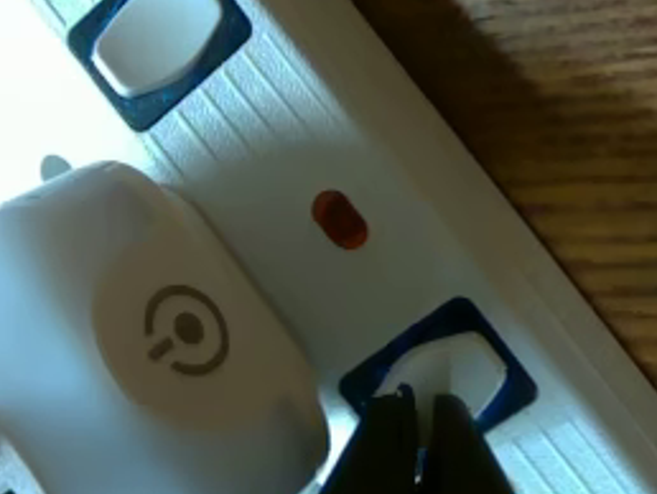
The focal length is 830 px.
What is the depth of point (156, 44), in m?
0.099
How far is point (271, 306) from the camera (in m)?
0.101
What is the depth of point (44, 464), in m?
0.078
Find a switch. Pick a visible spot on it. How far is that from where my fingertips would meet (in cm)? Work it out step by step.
Where the fingertips would meet: pixel (418, 435), depth ≈ 9.5 cm
Switch: pixel (159, 31), depth ≈ 9.8 cm
Forward = object depth − fingertip depth = 9.8 − 9.5 = 0.3 cm
Right of the fingertips ≈ -3.1 cm
Down from the fingertips ≈ -4.7 cm
Total distance = √(forward² + right² + down²) = √(0.3² + (-3.1)² + (-4.7)²) = 5.6 cm
